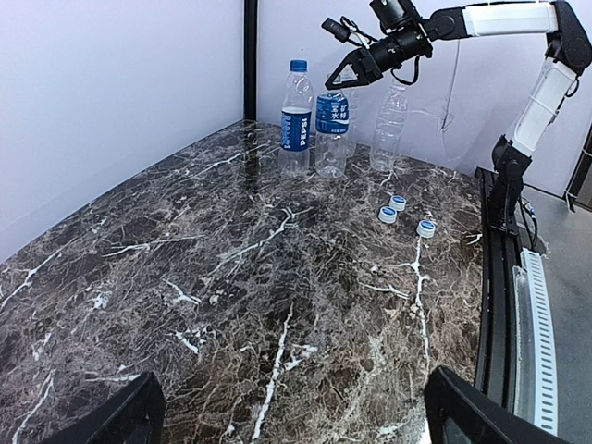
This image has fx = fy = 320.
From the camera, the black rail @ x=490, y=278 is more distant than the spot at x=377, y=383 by 0.127 metres.
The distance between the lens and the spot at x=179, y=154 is 0.736 metres.
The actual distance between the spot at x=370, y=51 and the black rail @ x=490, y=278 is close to 0.426 metres.
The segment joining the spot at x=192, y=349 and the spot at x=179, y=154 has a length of 0.539 metres.
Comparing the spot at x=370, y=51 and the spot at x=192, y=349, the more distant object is the spot at x=370, y=51.
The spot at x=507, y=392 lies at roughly 0.268 metres from the camera.
